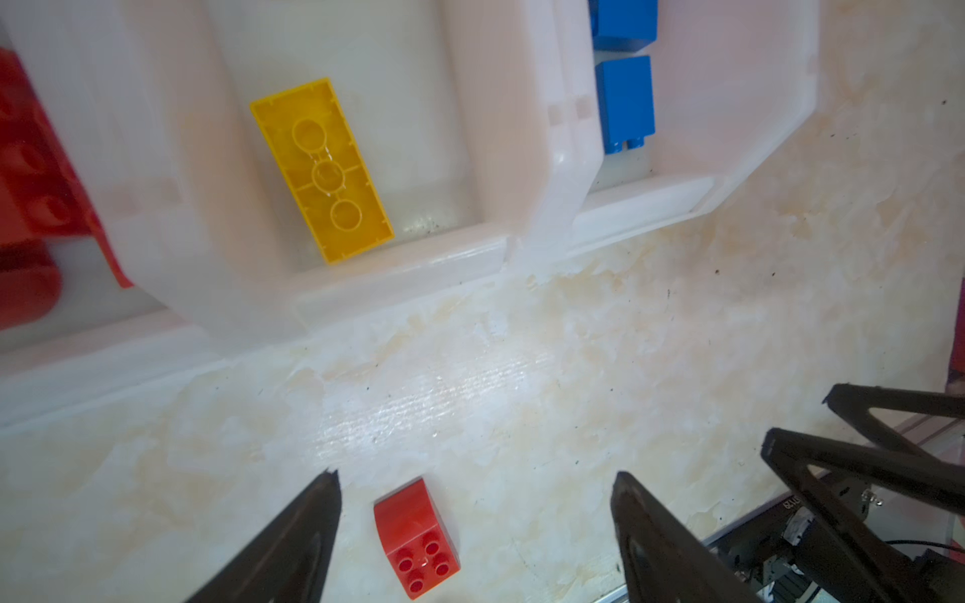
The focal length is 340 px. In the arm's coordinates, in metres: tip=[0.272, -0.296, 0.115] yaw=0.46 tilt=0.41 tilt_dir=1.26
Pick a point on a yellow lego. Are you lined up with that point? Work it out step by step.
Yellow lego: at (299, 118)
Spot straight below the gripper: (418, 358)
Error right in the picture ≈ -0.049 m
Error up in the picture ≈ 0.108 m
Picture right, in the arm's axes = (cos(yaw), sin(yaw)) = (cos(0.46), sin(0.46)) = (0.896, 0.444)
Picture up, in the arm's axes = (-sin(yaw), cos(yaw)) = (-0.444, 0.896)
Move = error right * picture right + error up * picture up = -0.049 * (0.896, 0.444) + 0.108 * (-0.444, 0.896) = (-0.092, 0.075) m
New position = tip + move = (0.272, -0.296) + (-0.092, 0.075) = (0.180, -0.221) m
Distance to move = sqrt((-0.092)^2 + 0.075^2) = 0.119 m
Lined up (within 0.02 m)? 0.119 >= 0.02, so no
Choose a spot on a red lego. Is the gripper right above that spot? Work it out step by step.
Red lego: at (413, 536)
Spot straight below the gripper: (418, 358)
Error right in the picture ≈ -0.008 m
Error up in the picture ≈ -0.091 m
Picture right, in the arm's axes = (cos(yaw), sin(yaw)) = (cos(0.46), sin(0.46)) = (0.896, 0.444)
Picture up, in the arm's axes = (-sin(yaw), cos(yaw)) = (-0.444, 0.896)
Move = error right * picture right + error up * picture up = -0.008 * (0.896, 0.444) + (-0.091) * (-0.444, 0.896) = (0.033, -0.085) m
New position = tip + move = (0.272, -0.296) + (0.033, -0.085) = (0.305, -0.381) m
Distance to move = sqrt(0.033^2 + (-0.085)^2) = 0.091 m
Lined up (within 0.02 m)? 0.091 >= 0.02, so no
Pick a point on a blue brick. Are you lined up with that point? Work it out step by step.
Blue brick: at (624, 82)
Spot straight below the gripper: (418, 358)
Error right in the picture ≈ 0.111 m
Error up in the picture ≈ 0.140 m
Picture right, in the arm's axes = (cos(yaw), sin(yaw)) = (cos(0.46), sin(0.46)) = (0.896, 0.444)
Picture up, in the arm's axes = (-sin(yaw), cos(yaw)) = (-0.444, 0.896)
Move = error right * picture right + error up * picture up = 0.111 * (0.896, 0.444) + 0.140 * (-0.444, 0.896) = (0.037, 0.175) m
New position = tip + move = (0.272, -0.296) + (0.037, 0.175) = (0.309, -0.121) m
Distance to move = sqrt(0.037^2 + 0.175^2) = 0.179 m
Lined up (within 0.02 m)? 0.179 >= 0.02, so no
